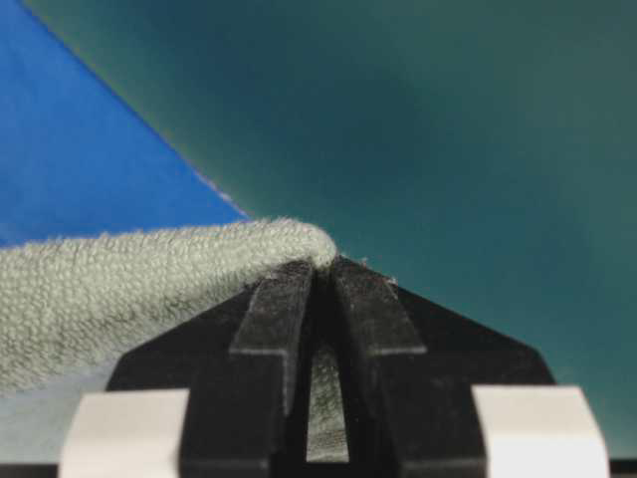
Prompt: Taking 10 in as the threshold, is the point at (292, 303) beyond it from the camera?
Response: No.

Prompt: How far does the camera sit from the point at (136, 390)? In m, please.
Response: 0.08 m.

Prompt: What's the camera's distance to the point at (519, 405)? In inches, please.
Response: 3 in.

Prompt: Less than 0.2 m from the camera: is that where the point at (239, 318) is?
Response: Yes.

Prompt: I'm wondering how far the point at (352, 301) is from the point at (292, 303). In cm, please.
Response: 1 cm.

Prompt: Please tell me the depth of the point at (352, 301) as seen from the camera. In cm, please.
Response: 12 cm.

